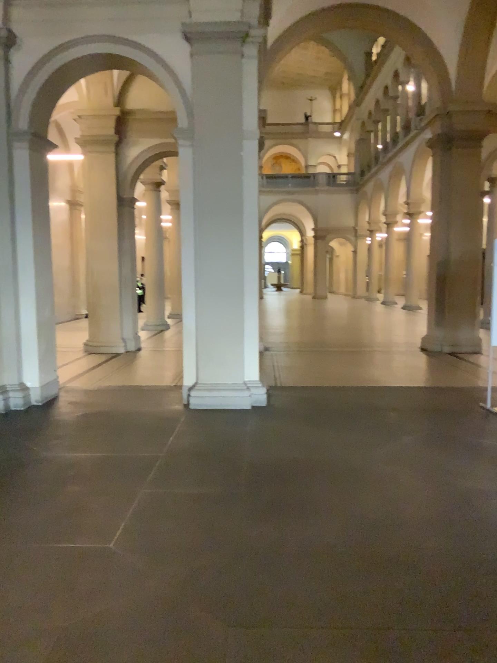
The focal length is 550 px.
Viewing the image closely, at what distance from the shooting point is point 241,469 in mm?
4320

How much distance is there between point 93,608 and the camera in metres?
2.52

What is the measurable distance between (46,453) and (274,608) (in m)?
2.82

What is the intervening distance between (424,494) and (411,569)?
3.34 feet

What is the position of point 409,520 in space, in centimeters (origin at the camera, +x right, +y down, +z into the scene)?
(100, 122, 339)

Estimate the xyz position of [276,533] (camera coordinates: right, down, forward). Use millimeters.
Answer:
(174, 1235, 3232)

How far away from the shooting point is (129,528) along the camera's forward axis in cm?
331

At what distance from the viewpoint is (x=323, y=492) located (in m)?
3.84

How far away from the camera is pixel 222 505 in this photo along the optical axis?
3.64 metres

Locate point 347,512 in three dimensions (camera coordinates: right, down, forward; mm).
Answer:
(637, 1208, 3508)

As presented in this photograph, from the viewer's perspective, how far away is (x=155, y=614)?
2482 mm

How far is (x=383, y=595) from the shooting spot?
2.62m

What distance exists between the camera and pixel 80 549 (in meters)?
3.06

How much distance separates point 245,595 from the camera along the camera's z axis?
8.58 feet
